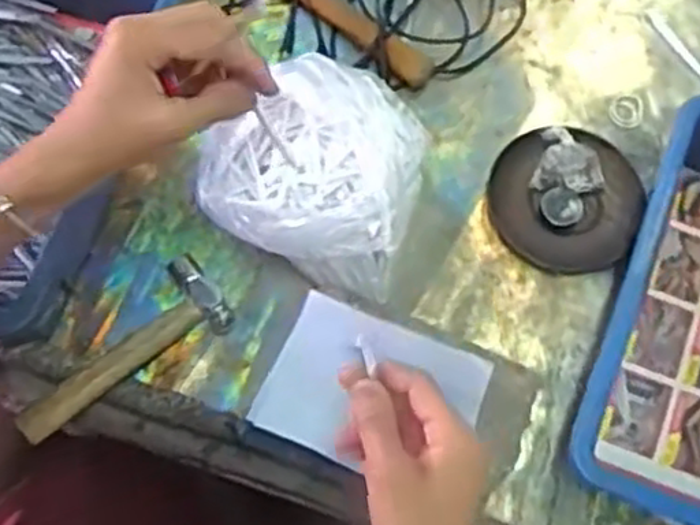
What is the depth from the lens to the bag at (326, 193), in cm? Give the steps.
Edges: (201, 133), (414, 204)
Real span parallel to the image plane ≈ 15.9 cm
Apparent span = √((414 − 201)² + (204 − 133)²) = 225 px
Focal length ≈ 880 px
Depth = focal length × real span ÷ apparent span = 880 × 15.9 ÷ 225 = 62.2 cm
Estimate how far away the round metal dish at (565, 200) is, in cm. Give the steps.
Edges: (486, 200), (645, 200)
Real span parallel to the image plane ≈ 11.9 cm
Apparent span = 645 − 486 = 159 px
Depth = focal length × real span ÷ apparent span = 880 × 11.9 ÷ 159 = 65.9 cm
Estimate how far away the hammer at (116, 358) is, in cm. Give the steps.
Edges: (29, 443), (203, 271)
Real span parallel to the image plane ≈ 16.6 cm
Apparent span = √((203 − 29)² + (443 − 271)²) = 245 px
Depth = focal length × real span ÷ apparent span = 880 × 16.6 ÷ 245 = 59.6 cm
